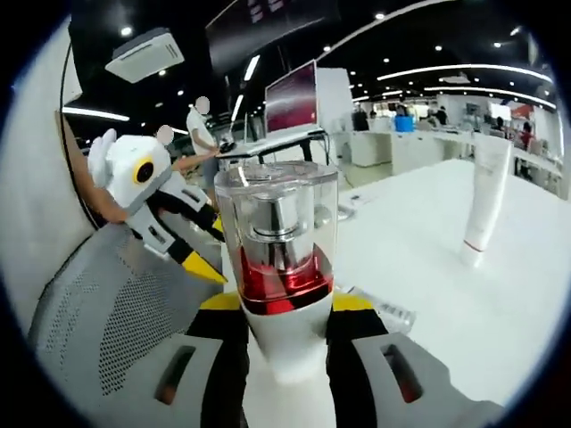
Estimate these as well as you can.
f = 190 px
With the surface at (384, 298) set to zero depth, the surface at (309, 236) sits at -0.125 meters.
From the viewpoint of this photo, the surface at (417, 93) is 3.951 meters away.
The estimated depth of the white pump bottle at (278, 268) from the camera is 0.066 meters.
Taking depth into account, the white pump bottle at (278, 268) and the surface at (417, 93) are 6.738 meters apart.
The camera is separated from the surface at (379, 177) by 2.798 meters.
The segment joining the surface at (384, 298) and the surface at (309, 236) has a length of 0.195 meters.
